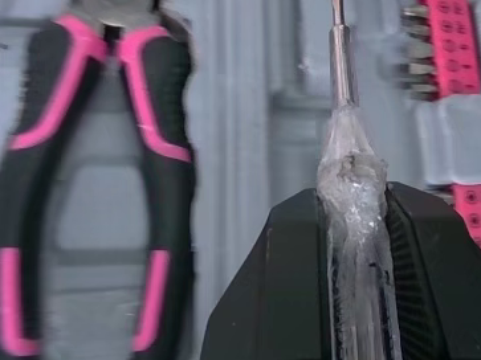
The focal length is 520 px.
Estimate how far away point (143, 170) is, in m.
0.16
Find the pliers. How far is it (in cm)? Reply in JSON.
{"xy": [110, 16], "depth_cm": 16.8}
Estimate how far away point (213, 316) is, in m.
0.07
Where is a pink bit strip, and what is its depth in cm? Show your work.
Pixel: (86, 46)
Edges: (43, 142), (86, 24)
Apparent size = sqrt((86 - 43)**2 + (142 - 24)**2) = 126 px
True size ~ 3.9 cm
Depth = focal length * true size / apparent size = 520 * 3.9 / 126 = 16.1 cm
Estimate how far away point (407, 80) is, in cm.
18.7
